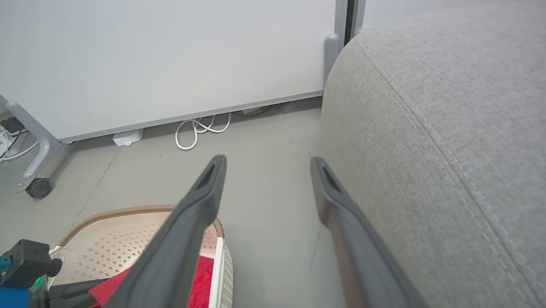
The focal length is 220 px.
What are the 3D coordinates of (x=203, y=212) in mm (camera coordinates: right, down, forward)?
(-25, 21, 77)

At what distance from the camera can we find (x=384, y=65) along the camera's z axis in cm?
22.5

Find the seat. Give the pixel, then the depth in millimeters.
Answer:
(450, 105), 156 millimeters

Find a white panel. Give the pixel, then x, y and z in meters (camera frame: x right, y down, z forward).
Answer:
(167, 61), at (-0.281, -0.245, 0.551)

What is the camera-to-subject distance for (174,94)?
62.5 cm

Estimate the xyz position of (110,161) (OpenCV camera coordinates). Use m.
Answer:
(-0.550, 0.024, 0.699)

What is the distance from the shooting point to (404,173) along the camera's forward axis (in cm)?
16.0

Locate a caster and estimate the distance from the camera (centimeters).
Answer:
[37, 187], 60.5 centimeters

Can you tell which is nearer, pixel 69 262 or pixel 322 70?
pixel 69 262

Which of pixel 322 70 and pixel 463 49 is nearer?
pixel 463 49

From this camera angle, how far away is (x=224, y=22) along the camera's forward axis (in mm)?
501

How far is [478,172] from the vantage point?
123mm

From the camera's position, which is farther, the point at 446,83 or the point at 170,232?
the point at 446,83

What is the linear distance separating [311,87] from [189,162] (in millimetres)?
443

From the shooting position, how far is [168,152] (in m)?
0.690

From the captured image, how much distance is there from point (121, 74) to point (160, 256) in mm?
679

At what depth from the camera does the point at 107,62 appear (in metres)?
0.532

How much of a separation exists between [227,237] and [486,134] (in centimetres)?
46.0

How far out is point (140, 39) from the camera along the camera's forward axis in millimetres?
504

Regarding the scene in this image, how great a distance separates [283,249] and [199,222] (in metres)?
0.408

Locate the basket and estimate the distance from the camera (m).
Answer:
[123,214], 0.361 m
